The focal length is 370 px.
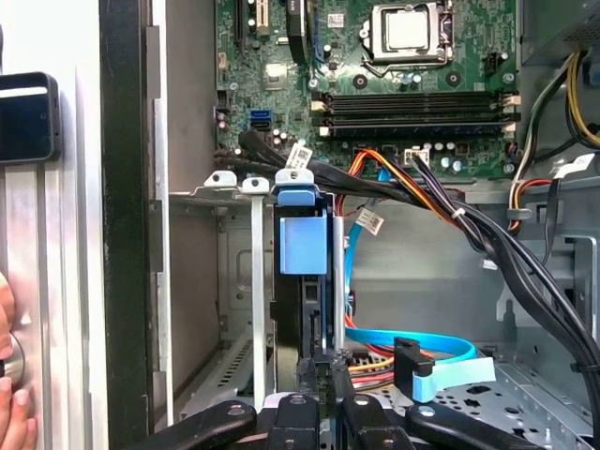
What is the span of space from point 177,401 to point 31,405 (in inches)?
9.75

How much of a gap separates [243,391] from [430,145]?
223 mm

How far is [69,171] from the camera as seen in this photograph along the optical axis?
0.339m

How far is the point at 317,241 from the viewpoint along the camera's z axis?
16.8cm

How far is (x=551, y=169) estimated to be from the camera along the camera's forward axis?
0.304 m

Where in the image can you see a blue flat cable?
(422, 342)

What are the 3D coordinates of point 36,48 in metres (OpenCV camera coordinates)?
(-0.244, -0.167, 0.339)

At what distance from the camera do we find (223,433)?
0.097 metres

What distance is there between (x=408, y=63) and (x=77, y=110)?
0.971ft

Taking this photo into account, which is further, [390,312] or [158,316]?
[390,312]

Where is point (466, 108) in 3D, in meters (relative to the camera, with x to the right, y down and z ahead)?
(0.131, -0.095, 0.291)

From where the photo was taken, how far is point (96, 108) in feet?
1.103

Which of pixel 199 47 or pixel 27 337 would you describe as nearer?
pixel 199 47

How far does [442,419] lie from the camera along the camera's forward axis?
105mm

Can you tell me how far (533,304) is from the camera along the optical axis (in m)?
0.196

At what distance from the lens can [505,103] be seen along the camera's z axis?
0.281 metres

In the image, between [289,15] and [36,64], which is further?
[36,64]

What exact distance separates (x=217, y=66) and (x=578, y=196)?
0.278 meters
